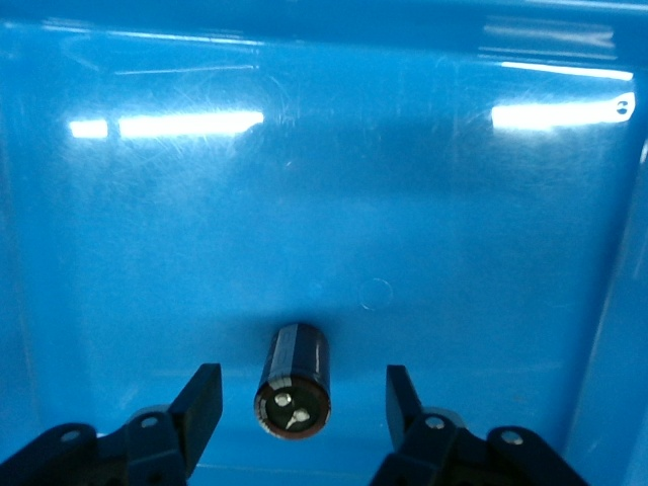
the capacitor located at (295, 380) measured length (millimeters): 52
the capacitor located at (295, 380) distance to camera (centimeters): 15.4
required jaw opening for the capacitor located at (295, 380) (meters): 0.028
